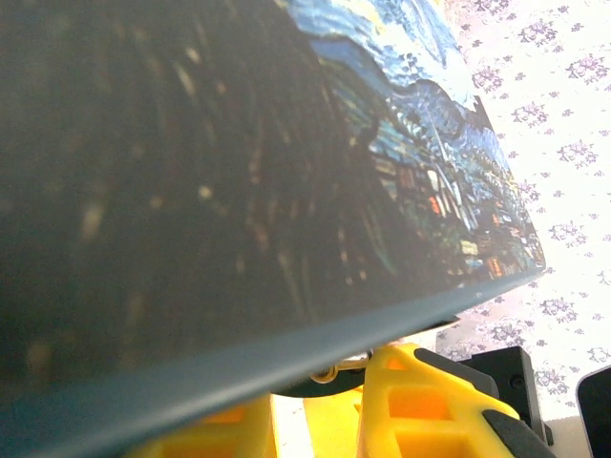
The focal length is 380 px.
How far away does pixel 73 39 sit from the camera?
0.033 metres

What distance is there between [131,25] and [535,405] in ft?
0.608

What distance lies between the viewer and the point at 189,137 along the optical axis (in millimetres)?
37

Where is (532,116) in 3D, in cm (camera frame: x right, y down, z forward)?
(33.4, -17.0, 55.8)

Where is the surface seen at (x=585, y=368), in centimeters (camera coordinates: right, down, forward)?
(40.8, 20.6, 54.8)

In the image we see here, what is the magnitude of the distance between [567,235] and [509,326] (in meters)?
0.168

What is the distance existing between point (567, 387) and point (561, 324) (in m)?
0.097

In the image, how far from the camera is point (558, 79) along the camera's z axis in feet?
1.758

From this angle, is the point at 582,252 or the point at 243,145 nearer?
the point at 243,145

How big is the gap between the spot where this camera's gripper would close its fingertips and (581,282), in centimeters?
60.1

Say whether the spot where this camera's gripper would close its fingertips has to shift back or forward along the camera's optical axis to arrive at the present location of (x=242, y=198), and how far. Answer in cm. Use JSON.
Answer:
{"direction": "back", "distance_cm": 5.3}

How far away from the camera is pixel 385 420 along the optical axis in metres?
0.062

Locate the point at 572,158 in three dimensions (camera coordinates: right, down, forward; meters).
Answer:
(0.379, -0.102, 0.536)

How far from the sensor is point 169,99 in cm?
3.7

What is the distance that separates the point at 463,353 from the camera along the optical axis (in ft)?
2.113

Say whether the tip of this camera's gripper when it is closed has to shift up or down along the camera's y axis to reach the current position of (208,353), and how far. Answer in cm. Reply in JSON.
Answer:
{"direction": "up", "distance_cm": 2.4}

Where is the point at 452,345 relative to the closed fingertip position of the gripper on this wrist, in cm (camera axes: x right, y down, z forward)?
(24.7, 16.9, 56.0)

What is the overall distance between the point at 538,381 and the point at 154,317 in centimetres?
70.6

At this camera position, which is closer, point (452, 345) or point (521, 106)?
point (521, 106)

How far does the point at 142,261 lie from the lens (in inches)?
1.24

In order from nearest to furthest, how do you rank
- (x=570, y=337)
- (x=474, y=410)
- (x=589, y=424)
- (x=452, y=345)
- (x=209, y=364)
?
1. (x=209, y=364)
2. (x=474, y=410)
3. (x=589, y=424)
4. (x=570, y=337)
5. (x=452, y=345)

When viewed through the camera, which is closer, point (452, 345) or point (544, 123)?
point (544, 123)

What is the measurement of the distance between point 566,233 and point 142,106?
647 mm

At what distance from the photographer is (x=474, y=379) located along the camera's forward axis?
14.0 centimetres

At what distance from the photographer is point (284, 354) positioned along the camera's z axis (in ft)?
0.128

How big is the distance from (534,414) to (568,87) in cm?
54.9

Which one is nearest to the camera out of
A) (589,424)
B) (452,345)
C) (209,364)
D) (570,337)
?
(209,364)
